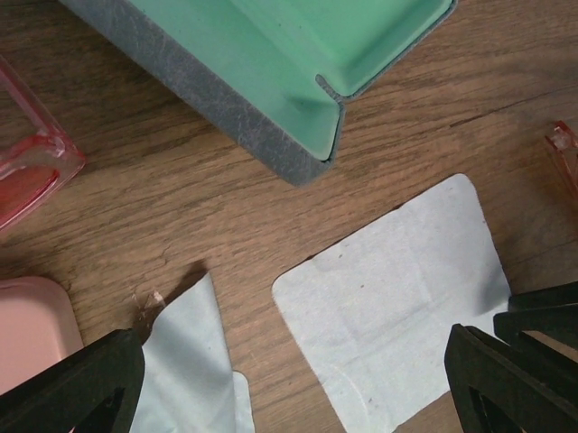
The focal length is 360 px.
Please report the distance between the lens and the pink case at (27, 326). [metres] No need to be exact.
0.14 metres
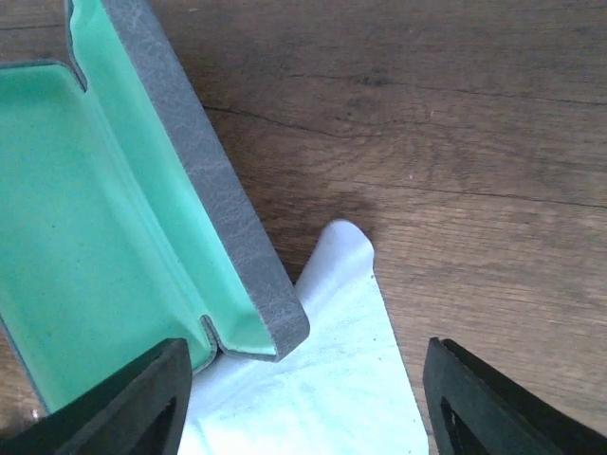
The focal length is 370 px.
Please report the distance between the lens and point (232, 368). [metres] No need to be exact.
0.18 metres
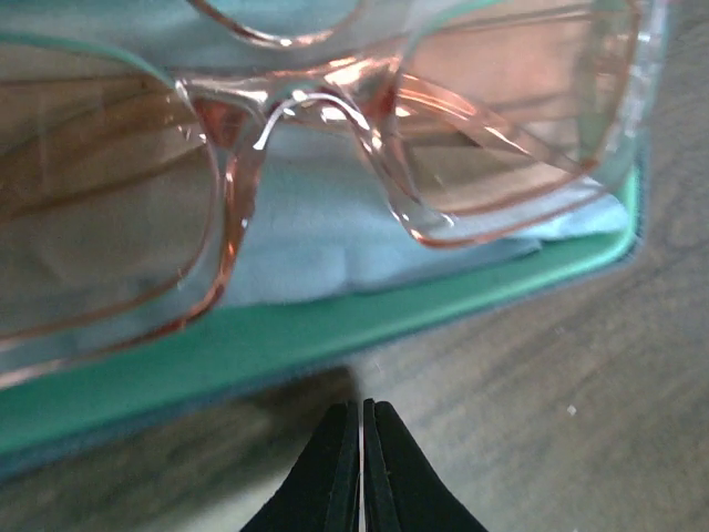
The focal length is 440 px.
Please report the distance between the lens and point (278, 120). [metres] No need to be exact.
0.08 metres
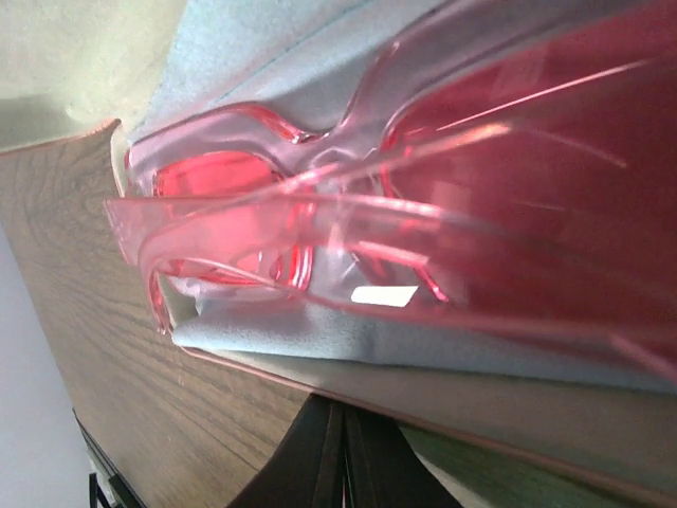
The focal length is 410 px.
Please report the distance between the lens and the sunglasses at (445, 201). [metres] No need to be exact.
0.07 metres
